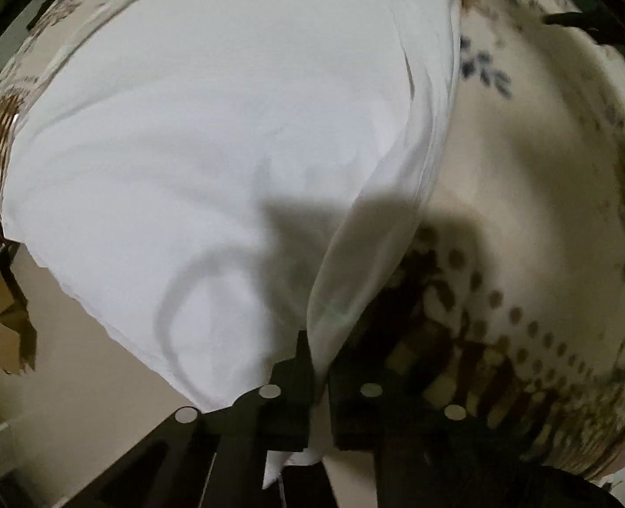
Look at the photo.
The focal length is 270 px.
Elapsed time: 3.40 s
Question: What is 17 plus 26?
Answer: It is 43.

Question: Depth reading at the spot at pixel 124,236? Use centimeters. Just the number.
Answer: 13.0

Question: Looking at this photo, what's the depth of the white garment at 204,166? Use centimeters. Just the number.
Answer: 12.6

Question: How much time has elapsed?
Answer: The elapsed time is 3.40 s.

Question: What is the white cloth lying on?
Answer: A patterned cream and brown fabric.

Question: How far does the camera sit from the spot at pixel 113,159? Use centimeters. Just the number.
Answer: 12.9

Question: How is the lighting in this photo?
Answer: It is rather dim, with soft shadows falling across the scene.

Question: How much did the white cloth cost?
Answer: The photo can't tell me what the white cloth cost.

